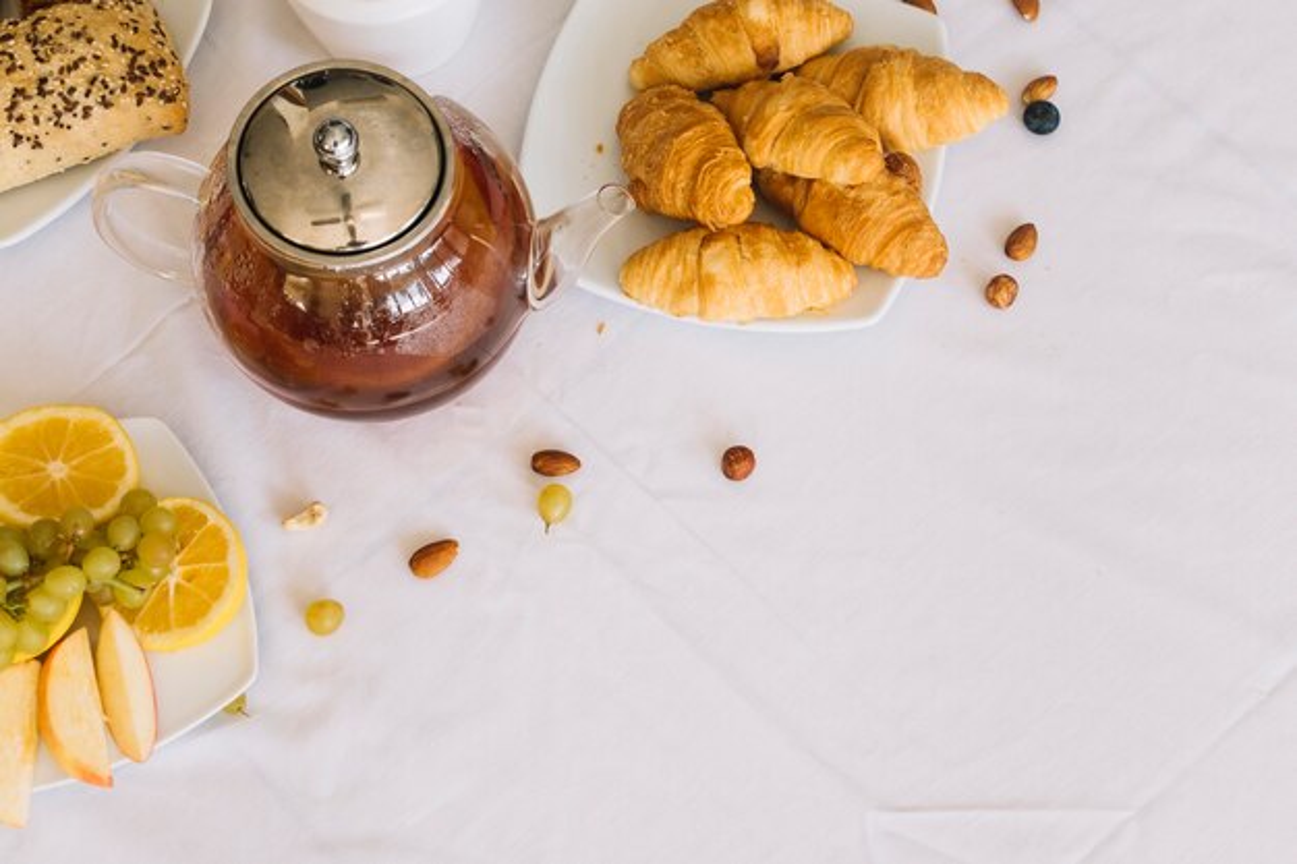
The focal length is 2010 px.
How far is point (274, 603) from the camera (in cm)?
89.5
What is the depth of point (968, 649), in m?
0.91
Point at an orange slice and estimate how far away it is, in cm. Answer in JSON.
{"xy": [195, 581], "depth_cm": 85.7}
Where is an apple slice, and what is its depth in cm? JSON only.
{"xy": [127, 688], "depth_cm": 84.1}
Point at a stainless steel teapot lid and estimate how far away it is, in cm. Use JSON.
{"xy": [340, 164], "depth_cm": 73.5}
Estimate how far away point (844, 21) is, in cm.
92.7
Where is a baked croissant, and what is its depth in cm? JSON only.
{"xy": [736, 274], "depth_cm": 88.2}
